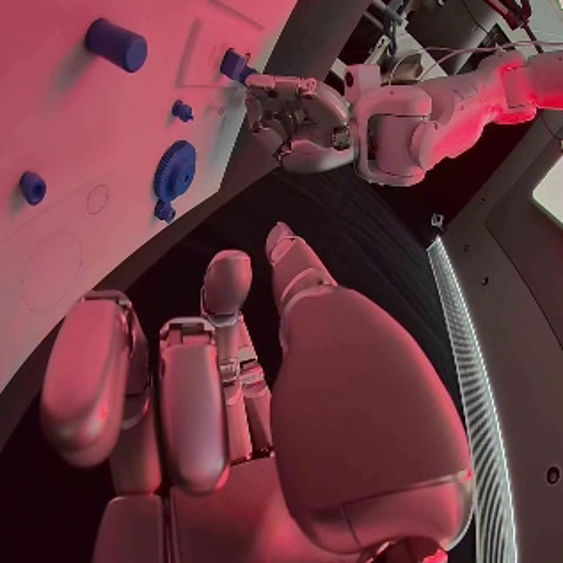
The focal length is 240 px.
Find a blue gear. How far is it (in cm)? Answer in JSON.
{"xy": [174, 173], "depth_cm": 22.1}
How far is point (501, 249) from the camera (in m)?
1.569
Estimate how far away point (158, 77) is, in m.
0.135
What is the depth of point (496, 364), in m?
1.269
